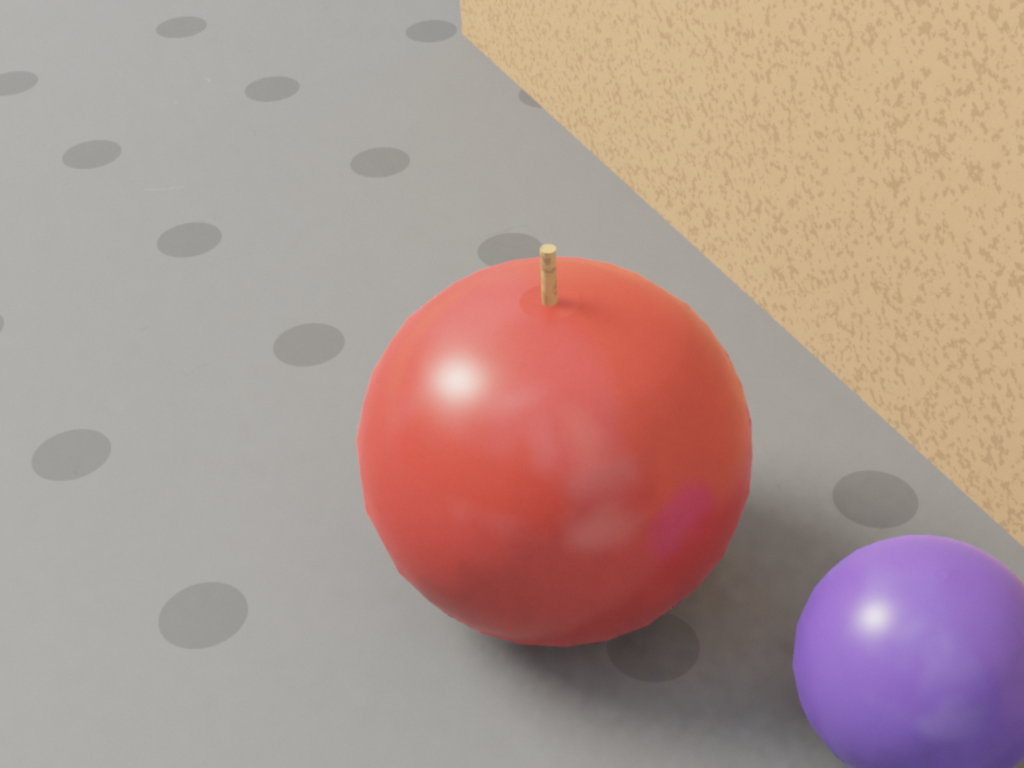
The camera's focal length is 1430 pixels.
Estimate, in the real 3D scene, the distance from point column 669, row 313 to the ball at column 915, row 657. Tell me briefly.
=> Around 0.067 m.
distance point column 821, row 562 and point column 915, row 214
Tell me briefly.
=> Somewhere around 0.068 m.
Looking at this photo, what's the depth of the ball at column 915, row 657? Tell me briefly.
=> 0.205 m.
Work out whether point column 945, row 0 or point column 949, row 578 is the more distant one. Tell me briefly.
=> Point column 945, row 0 sits farther back.
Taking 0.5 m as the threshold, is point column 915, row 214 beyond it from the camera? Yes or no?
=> No.
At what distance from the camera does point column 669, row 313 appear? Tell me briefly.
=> I'd estimate 0.234 m.
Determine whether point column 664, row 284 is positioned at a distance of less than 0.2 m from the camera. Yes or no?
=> No.
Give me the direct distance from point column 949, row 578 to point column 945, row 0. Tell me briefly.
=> Straight line: 0.100 m.
